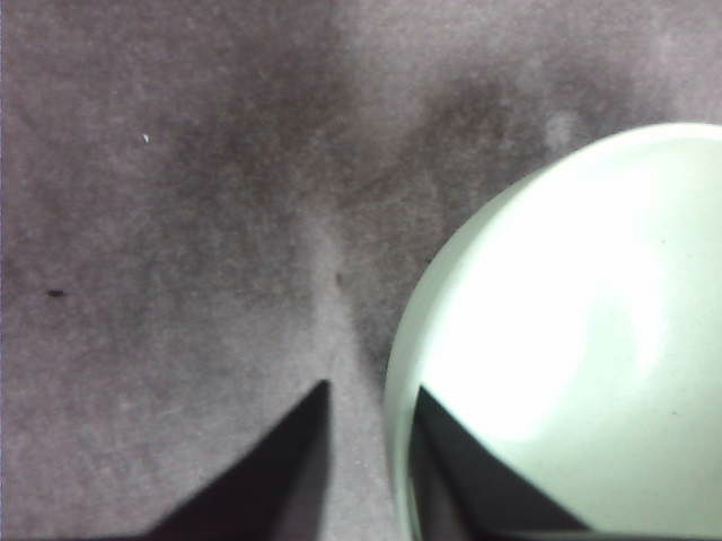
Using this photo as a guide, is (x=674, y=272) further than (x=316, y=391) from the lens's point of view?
Yes

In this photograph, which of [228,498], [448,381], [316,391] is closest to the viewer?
[228,498]

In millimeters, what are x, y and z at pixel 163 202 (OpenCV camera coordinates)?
(-54, -18, 136)

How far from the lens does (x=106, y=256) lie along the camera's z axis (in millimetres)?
134

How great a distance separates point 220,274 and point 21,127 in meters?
0.059

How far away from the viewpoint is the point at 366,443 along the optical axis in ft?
0.520

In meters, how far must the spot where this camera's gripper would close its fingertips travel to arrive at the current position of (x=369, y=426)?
0.039

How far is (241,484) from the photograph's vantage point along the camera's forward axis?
0.257ft

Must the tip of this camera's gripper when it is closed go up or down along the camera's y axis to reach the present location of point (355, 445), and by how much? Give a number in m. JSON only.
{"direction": "down", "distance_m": 0.024}

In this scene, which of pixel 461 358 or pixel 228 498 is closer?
pixel 228 498

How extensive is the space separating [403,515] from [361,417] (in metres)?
0.057

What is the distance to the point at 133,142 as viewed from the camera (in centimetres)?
13.2

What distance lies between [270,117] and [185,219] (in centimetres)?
3.6

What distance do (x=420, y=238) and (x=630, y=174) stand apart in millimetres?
58

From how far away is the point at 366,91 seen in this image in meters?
0.146

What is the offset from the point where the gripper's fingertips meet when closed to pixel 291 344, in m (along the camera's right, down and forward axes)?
(-0.024, -0.008, 0.026)

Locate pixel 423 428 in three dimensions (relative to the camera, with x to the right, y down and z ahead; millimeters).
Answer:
(10, 30, 96)

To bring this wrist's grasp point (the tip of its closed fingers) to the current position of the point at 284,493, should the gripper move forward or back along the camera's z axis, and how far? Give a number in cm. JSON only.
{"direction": "back", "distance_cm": 4.5}

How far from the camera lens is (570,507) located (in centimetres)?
14.8

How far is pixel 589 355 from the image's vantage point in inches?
6.20

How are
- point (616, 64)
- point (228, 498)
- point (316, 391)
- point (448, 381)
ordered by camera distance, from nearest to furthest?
point (228, 498) → point (316, 391) → point (448, 381) → point (616, 64)

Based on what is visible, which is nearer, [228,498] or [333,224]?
[228,498]

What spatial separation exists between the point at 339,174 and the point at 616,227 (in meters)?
0.079

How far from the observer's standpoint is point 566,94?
16.3 cm

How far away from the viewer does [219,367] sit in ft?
0.473

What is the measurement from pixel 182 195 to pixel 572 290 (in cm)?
11.4

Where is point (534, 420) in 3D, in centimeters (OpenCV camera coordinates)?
(4.9, 4.5, 15.4)
